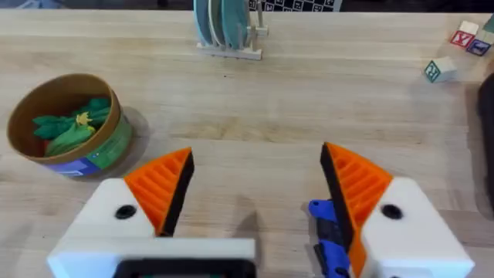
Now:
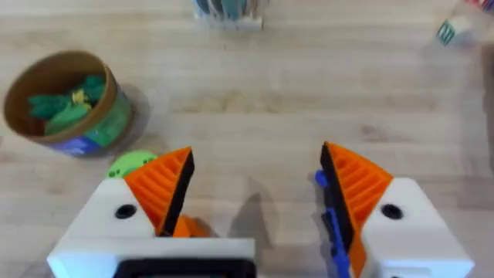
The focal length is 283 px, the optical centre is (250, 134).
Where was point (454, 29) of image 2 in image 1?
[439, 68]
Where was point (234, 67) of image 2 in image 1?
[233, 96]
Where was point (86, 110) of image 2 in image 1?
[89, 132]
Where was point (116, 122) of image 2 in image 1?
[116, 145]
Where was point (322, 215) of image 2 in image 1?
[314, 246]
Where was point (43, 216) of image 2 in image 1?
[36, 237]
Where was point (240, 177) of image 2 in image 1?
[235, 204]
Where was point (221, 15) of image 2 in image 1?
[223, 45]
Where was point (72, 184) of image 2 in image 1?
[68, 204]
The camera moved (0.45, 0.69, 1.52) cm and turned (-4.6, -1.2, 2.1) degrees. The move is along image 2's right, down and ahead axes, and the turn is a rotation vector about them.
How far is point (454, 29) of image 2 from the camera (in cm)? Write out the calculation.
Match in image 1: (439, 68)
Lens distortion: small
Without the rotation = (439, 68) rotated by (4.6, 1.2, -2.1) degrees = (449, 35)
Shift in y = 35 − 29 = 6 px, too small to triangulate
Depth ≈ 43.5 cm
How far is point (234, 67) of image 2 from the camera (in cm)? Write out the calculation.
Match in image 1: (233, 96)
Lens distortion: small
Without the rotation = (233, 96) rotated by (4.6, 1.2, -2.1) degrees = (237, 73)
Shift in y = 73 − 67 = 6 px, too small to triangulate
Depth ≈ 47.9 cm
